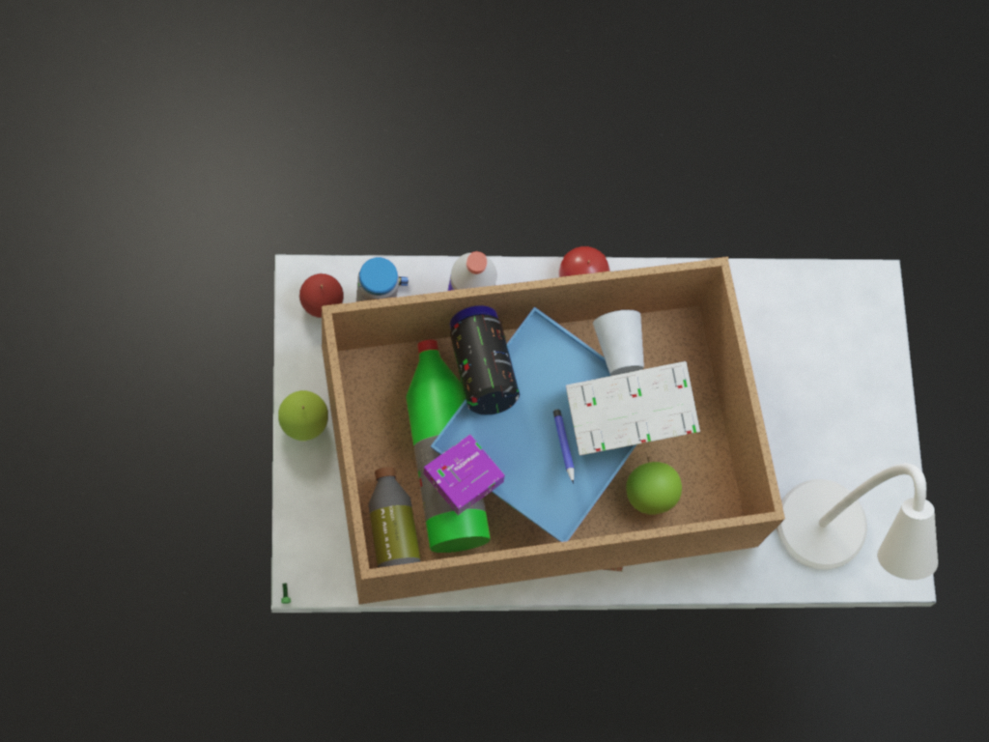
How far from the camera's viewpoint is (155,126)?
3.609m

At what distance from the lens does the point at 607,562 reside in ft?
8.808

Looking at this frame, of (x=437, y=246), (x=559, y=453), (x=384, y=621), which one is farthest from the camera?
(x=437, y=246)

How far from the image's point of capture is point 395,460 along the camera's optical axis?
2747mm

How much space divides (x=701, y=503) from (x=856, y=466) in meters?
0.250

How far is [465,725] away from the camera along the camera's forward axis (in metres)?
3.290

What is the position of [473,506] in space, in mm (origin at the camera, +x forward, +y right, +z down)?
(2651, -30, 194)

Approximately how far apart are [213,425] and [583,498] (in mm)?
1003

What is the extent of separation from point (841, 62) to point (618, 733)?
145.7 centimetres

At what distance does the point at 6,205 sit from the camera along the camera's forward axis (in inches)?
138.86

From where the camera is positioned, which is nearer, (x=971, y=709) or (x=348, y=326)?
(x=348, y=326)

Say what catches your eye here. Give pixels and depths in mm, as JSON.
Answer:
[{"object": "box", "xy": [633, 408], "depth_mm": 2613}, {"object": "bottle", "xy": [392, 522], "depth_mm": 2652}]

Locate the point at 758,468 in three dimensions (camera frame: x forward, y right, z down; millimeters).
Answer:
(2657, 379, 139)

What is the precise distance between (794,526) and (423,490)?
55.8 centimetres

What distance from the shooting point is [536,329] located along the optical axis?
8.890ft

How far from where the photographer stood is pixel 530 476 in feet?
8.746

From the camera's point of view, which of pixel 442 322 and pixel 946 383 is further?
pixel 946 383

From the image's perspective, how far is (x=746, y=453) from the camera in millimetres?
2713
